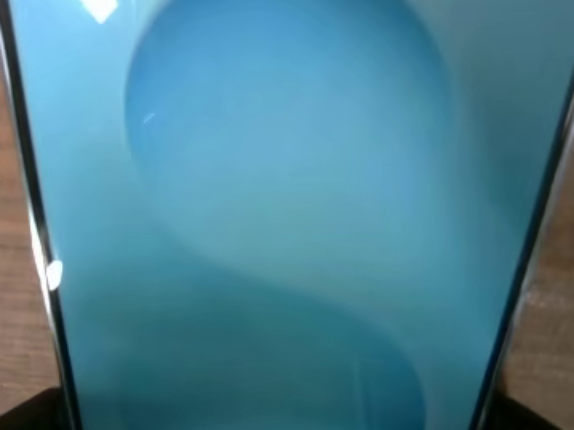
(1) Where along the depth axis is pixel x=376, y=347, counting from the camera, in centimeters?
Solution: Approx. 7.9 cm.
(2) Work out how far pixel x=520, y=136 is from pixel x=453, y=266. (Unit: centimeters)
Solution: Approx. 2.0 cm.
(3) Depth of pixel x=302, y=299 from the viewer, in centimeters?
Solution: Approx. 7.6 cm.
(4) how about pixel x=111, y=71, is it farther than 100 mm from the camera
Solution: Nope.
